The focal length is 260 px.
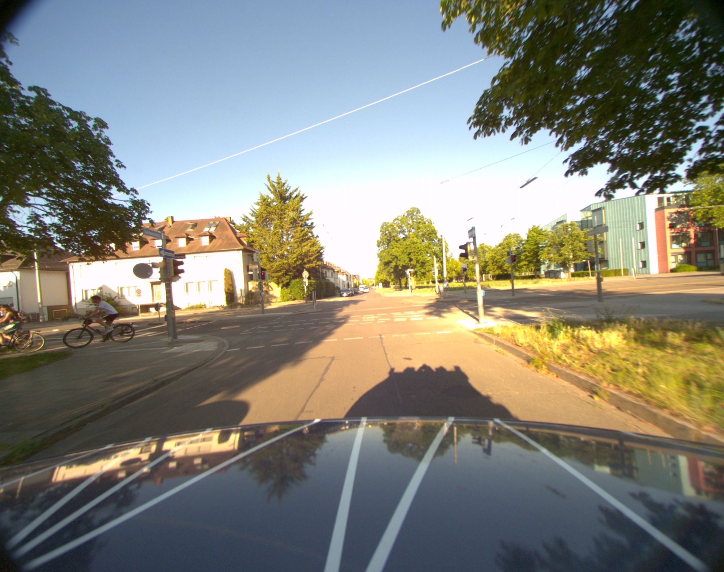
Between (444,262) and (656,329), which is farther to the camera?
(444,262)

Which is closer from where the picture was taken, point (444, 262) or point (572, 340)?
point (572, 340)

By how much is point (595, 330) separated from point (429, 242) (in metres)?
31.7

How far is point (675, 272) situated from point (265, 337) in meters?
60.6

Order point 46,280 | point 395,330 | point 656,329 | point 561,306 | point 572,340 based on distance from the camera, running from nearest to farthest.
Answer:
1. point 572,340
2. point 656,329
3. point 395,330
4. point 561,306
5. point 46,280

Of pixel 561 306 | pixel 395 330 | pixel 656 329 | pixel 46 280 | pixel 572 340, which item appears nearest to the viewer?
pixel 572 340

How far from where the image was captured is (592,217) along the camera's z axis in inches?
2034

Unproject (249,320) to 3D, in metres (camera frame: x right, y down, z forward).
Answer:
(-7.08, 2.20, 16.24)

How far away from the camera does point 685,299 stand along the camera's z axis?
463 inches

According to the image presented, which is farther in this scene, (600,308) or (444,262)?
(444,262)

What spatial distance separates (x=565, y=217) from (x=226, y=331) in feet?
240

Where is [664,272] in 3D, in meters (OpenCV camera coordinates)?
(48.76, -2.11, 41.21)

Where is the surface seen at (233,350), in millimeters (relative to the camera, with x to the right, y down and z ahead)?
(-3971, 1978, 7971)

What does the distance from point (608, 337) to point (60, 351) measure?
1672 centimetres

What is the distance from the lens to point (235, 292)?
3330cm

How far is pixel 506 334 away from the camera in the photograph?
24.3 ft

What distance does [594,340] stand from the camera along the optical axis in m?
5.69

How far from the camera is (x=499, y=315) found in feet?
37.3

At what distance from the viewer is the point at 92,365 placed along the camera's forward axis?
7.06 metres

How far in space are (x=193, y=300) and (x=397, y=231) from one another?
30.1 metres

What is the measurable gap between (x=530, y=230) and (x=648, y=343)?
53697 mm

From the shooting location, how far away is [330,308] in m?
20.1

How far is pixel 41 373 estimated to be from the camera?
21.3 ft
